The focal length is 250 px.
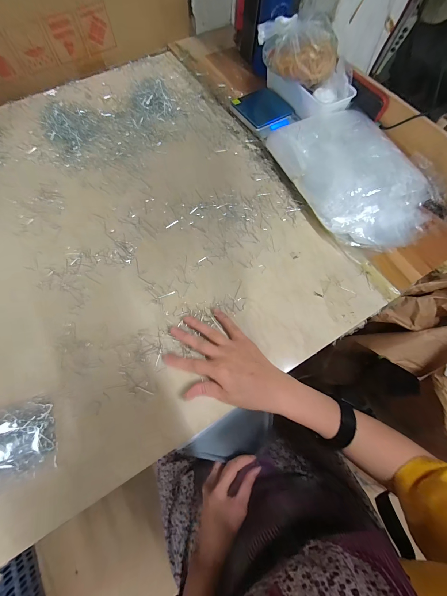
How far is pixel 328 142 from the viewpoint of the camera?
1.443ft

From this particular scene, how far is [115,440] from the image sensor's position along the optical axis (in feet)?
1.006

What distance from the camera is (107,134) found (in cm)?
49.7

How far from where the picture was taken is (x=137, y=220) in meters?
0.426

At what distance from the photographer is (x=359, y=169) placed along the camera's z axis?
1.360 ft

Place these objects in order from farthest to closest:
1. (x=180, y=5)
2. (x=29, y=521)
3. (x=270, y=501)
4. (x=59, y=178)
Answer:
(x=180, y=5)
(x=59, y=178)
(x=270, y=501)
(x=29, y=521)

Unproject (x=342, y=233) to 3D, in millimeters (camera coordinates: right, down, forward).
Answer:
(196, -107, 410)

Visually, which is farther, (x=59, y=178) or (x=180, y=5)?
(x=180, y=5)

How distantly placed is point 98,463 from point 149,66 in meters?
0.827

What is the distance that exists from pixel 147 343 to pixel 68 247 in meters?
0.219

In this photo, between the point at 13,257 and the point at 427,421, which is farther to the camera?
the point at 427,421

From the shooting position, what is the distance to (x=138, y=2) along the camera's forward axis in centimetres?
51.6

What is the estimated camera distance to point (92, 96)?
53.5 cm

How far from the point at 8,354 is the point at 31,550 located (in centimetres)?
88.0

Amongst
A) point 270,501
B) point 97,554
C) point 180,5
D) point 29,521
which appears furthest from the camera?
point 97,554

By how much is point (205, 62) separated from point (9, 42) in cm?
40.2

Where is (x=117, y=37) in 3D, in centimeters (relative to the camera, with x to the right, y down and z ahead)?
(-24.4, -59.7, 54.0)

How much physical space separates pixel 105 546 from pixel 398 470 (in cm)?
101.8

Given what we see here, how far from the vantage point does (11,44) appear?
464 millimetres

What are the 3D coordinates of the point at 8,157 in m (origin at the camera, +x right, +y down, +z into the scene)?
(-0.427, -0.280, 0.467)

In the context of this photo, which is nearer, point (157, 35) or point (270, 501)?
point (270, 501)

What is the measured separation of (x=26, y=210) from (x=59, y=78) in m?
0.379

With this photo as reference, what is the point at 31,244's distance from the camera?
1.300 feet
